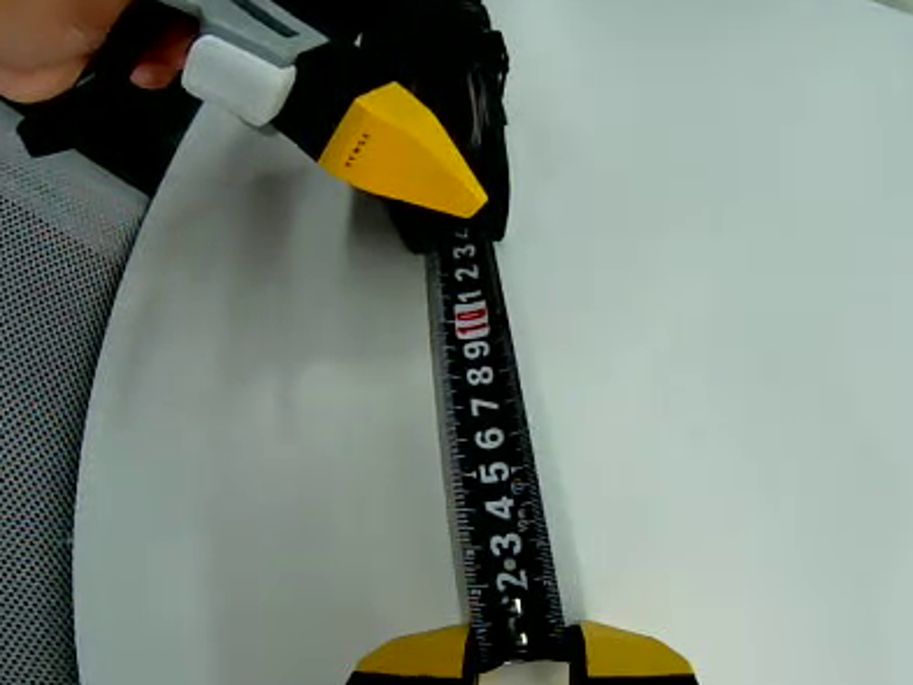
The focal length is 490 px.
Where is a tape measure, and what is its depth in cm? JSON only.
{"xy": [512, 590], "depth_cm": 11.2}
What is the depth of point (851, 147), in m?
0.200
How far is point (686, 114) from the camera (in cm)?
20.8
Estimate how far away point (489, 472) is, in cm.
12.5
